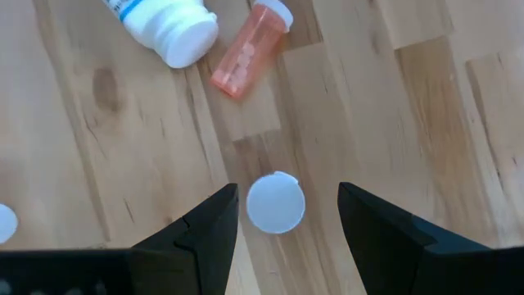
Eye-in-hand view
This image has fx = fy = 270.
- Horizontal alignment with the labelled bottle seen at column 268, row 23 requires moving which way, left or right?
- Pretty sure it's left.
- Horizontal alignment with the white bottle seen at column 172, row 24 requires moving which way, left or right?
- Pretty sure it's left.
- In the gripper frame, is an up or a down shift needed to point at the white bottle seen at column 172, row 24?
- Shift up.
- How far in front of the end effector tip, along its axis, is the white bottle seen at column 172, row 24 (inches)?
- Still 2.5 inches.
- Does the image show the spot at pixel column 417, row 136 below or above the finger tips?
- The spot at pixel column 417, row 136 appears above the finger tips in the image.
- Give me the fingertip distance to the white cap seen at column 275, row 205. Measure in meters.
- I estimate 0.013 meters.
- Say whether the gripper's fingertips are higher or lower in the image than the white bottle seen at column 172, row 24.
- In the image, the gripper's fingertips appear lower than the white bottle seen at column 172, row 24.
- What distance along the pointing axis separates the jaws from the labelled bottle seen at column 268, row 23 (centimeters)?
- 8.5 centimeters more.
